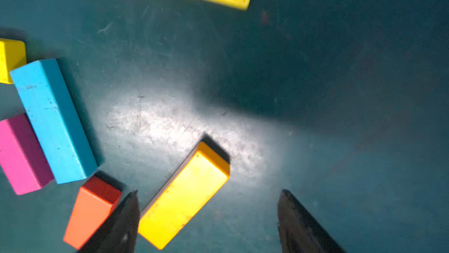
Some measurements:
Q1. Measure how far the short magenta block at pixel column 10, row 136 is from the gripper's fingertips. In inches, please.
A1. Something like 6.6 in.

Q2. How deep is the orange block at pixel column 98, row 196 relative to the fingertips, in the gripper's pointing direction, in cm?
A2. About 4.6 cm, forward only.

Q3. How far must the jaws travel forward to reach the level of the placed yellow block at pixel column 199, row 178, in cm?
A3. 3.9 cm ahead.

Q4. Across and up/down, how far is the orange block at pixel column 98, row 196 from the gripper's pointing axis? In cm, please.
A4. Go 8.5 cm left and 5.0 cm down.

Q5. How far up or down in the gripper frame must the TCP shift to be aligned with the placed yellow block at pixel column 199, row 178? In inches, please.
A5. Move the gripper 0.9 in down.

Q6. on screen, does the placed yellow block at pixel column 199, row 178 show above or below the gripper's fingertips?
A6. In the frame, the placed yellow block at pixel column 199, row 178 is above the gripper's fingertips.

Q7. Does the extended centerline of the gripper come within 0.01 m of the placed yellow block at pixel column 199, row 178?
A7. No.

